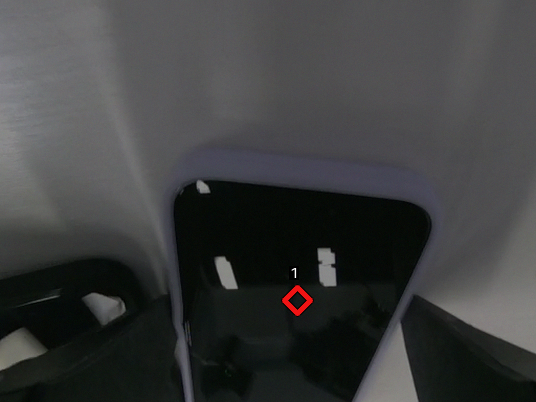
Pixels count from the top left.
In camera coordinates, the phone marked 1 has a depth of 127 mm.
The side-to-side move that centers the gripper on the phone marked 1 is 3 mm to the right.
